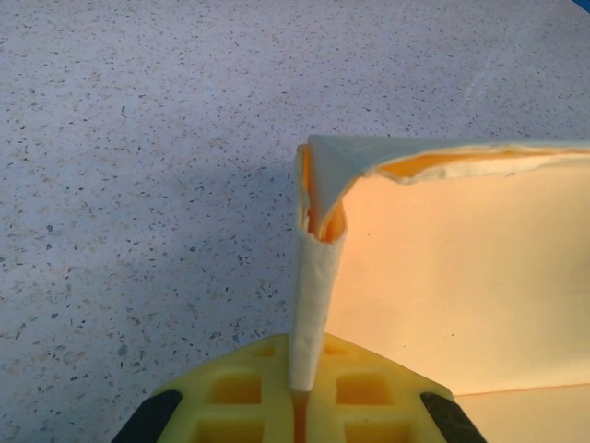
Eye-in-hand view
Query: Which is further into the scene, point column 525, row 320 or point column 18, row 197?
Result: Point column 18, row 197.
Query: How far into the scene is point column 477, row 26, counting from the camera in centimeters?
Result: 42.0 cm.
Query: For point column 434, row 260 and point column 194, row 27, which is farther from the camera?
Result: Point column 194, row 27.
Query: which one closer to camera, point column 182, row 14 or point column 21, row 290?
Result: Point column 21, row 290.
